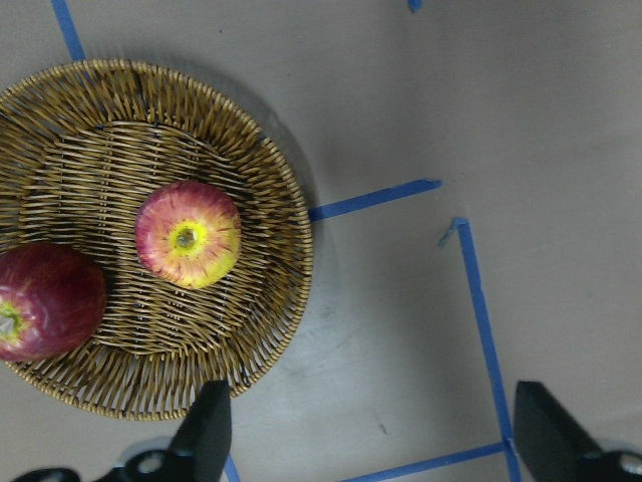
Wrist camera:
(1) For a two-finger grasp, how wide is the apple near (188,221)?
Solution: 6.4 centimeters.
